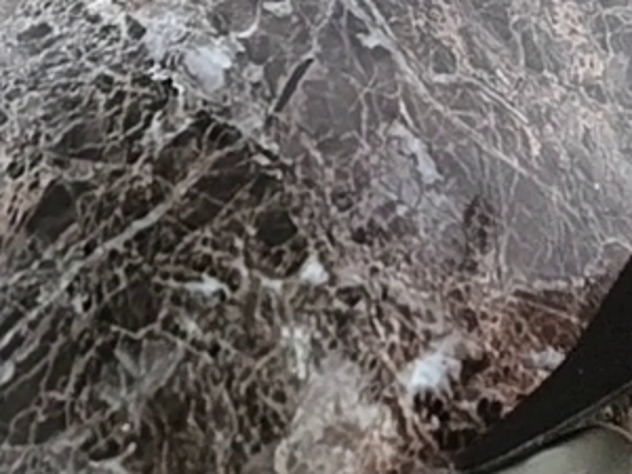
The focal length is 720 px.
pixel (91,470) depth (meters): 0.12
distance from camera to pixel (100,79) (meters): 0.15
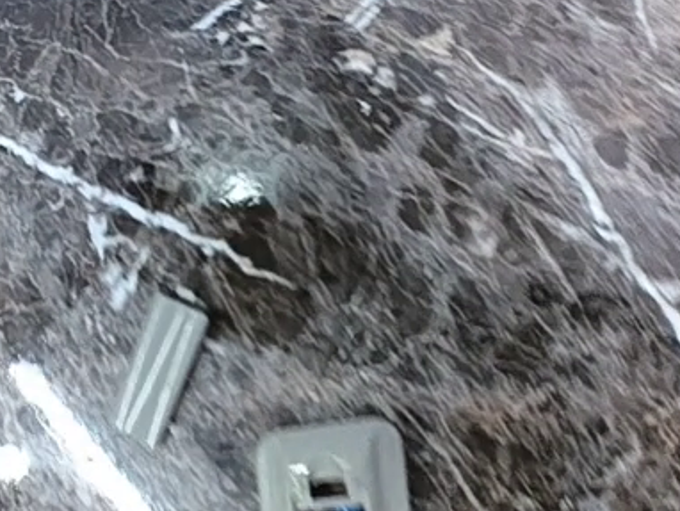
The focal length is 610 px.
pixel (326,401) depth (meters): 0.21
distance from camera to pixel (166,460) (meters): 0.21
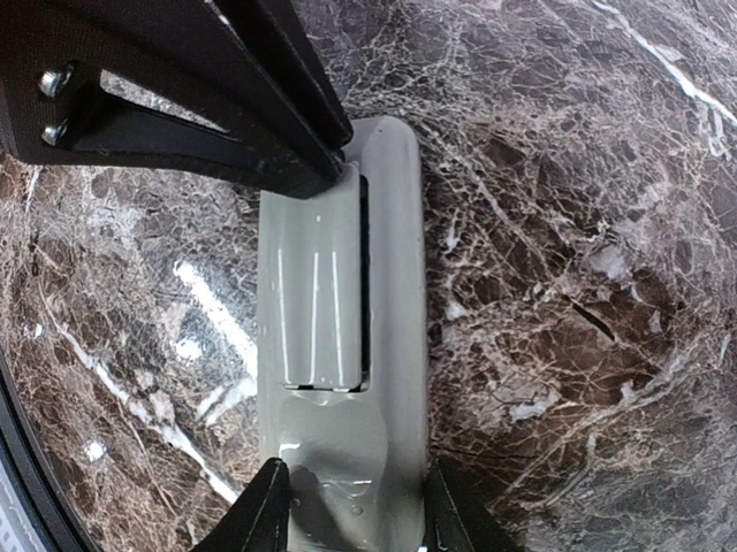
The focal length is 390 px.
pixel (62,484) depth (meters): 0.14
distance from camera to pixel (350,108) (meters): 0.13
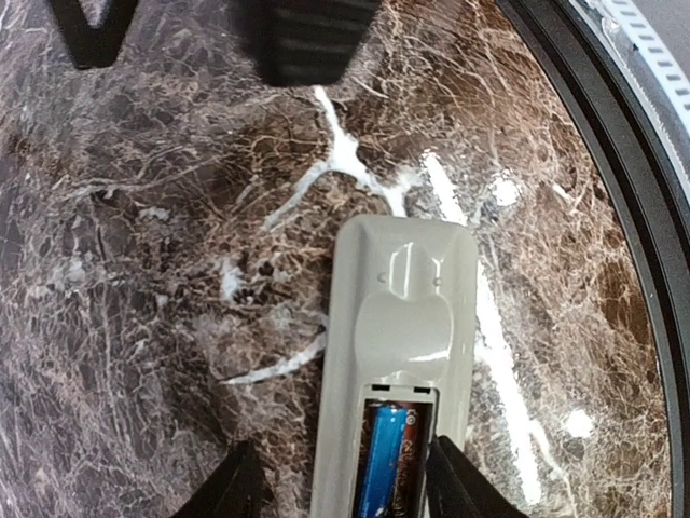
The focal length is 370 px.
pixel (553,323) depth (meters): 0.13
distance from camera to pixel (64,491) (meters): 0.12
